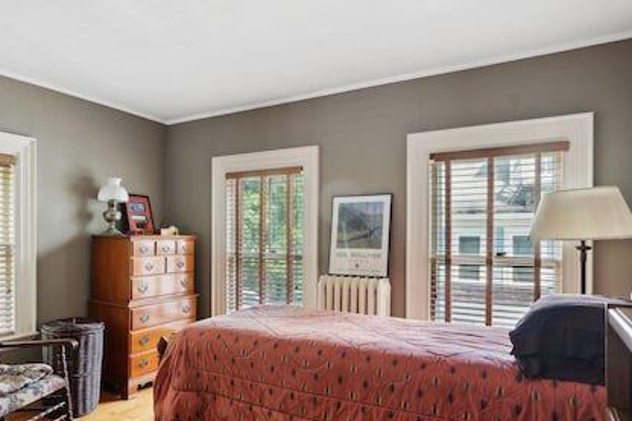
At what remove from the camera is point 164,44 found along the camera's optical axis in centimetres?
303

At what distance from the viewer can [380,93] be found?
3.99 meters

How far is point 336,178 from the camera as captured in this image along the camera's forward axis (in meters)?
4.15

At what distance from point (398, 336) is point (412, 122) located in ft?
6.52

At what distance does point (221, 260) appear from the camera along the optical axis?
4617mm

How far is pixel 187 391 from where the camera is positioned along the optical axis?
8.23 feet

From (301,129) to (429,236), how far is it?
1.47 metres

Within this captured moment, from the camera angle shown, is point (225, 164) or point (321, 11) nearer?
point (321, 11)

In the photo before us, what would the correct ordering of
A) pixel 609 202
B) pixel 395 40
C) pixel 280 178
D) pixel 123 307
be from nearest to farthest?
pixel 609 202 → pixel 395 40 → pixel 123 307 → pixel 280 178

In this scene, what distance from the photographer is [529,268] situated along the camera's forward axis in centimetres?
347

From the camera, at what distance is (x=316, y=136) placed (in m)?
4.24

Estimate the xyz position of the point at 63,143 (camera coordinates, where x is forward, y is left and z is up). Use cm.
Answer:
(384, 217, 57)

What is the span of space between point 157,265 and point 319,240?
1.45m

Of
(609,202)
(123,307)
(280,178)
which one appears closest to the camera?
(609,202)

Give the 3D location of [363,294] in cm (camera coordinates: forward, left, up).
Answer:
(382, -36, -67)

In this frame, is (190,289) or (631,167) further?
(190,289)

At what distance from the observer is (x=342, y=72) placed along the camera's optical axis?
3739 mm

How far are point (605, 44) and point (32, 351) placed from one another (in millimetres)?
4570

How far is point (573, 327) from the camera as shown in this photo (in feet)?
6.02

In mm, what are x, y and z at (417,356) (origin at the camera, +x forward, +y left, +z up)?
(2079, -424, -628)

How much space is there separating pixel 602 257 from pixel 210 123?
3467mm

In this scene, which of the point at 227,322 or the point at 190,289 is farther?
the point at 190,289

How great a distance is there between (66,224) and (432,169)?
3061 millimetres
